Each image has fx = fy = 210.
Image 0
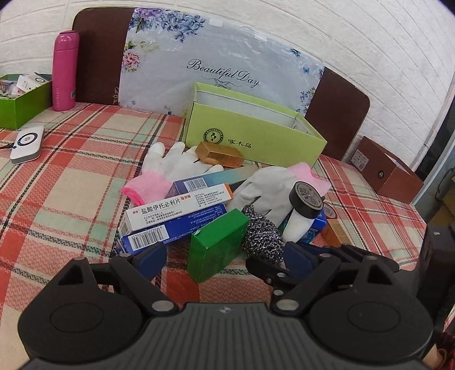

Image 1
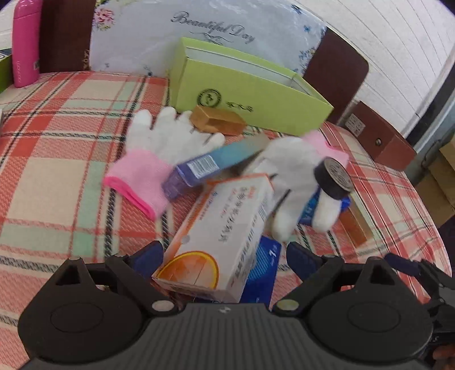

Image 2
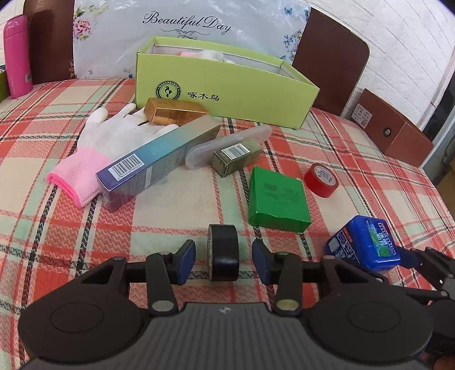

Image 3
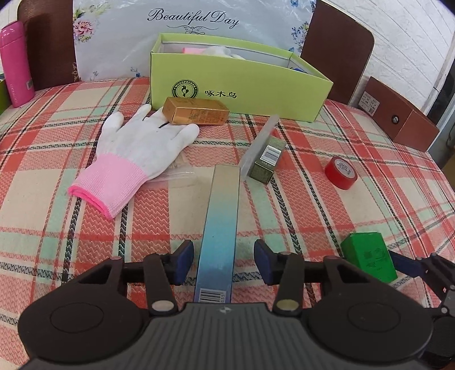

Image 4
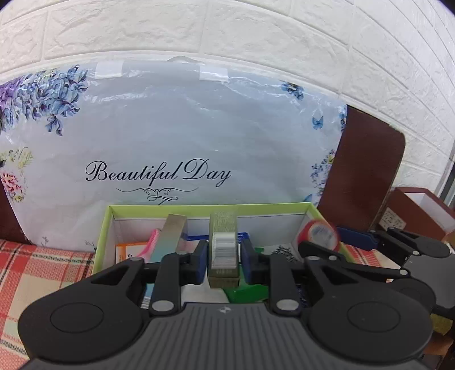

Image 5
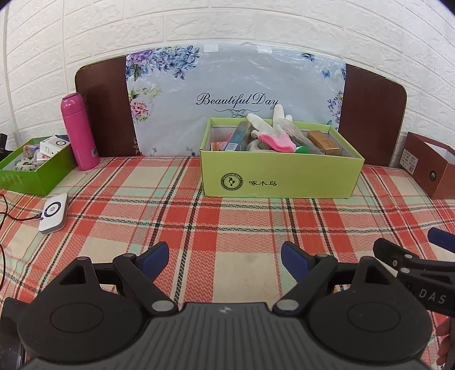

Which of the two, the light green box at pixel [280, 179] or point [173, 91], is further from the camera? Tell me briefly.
Point [173, 91].
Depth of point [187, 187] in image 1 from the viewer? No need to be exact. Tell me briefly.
17 cm, roughly.
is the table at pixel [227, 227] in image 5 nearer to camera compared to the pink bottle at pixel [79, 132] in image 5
yes
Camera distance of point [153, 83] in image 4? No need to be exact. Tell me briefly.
Estimated at 18 cm.
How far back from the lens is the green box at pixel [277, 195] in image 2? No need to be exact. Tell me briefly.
20 cm, roughly.
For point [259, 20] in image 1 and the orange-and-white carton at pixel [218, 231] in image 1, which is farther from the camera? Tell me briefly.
Point [259, 20] in image 1 is more distant.
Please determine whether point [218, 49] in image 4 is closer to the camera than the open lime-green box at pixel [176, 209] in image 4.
yes
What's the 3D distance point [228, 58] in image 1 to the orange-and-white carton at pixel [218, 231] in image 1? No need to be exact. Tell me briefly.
The distance is about 38 cm.
